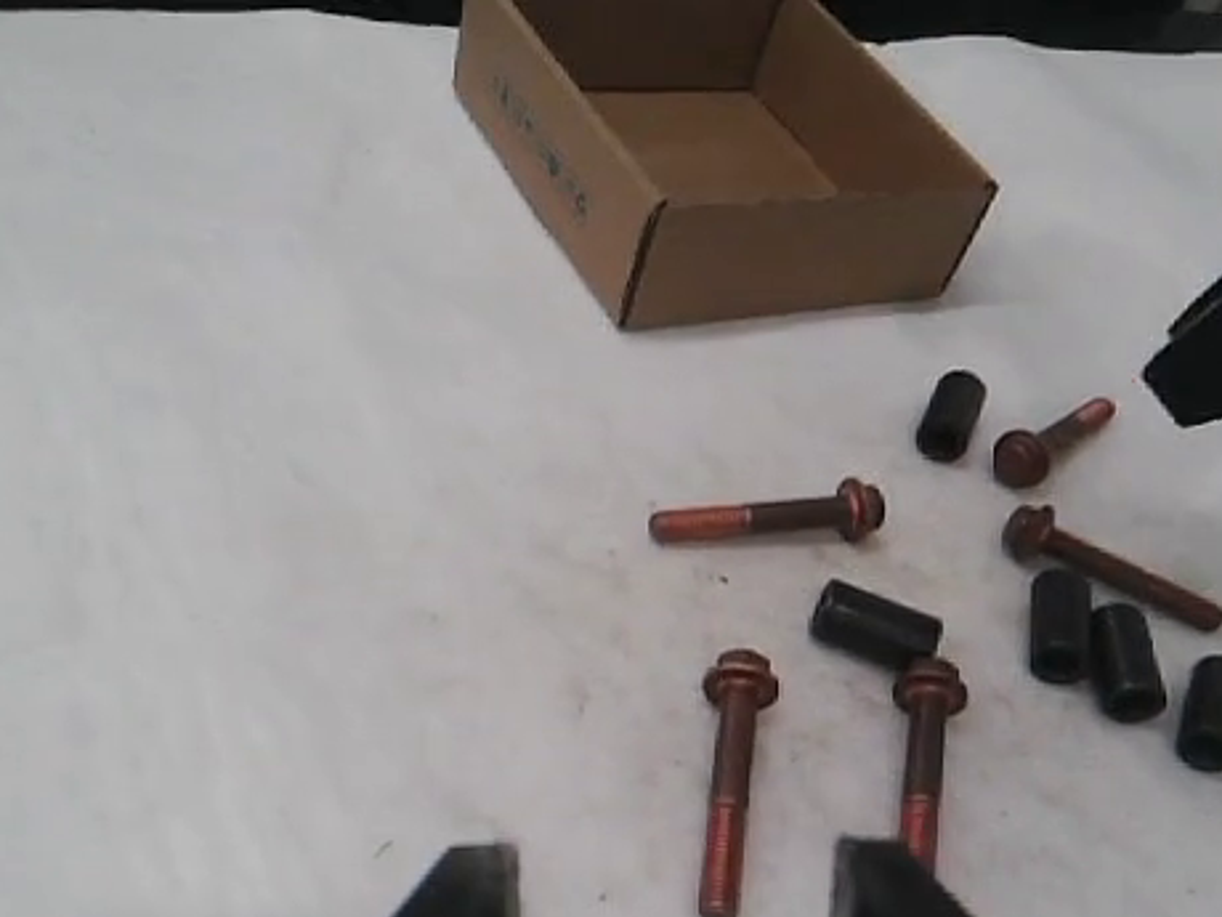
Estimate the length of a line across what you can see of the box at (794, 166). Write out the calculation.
Real size ≈ 17.0 cm
Opposite edges: (503, 166), (978, 166)
Apparent size = 978 − 503 = 475 px
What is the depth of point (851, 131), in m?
0.519
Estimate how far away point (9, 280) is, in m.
0.369
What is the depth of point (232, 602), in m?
0.318
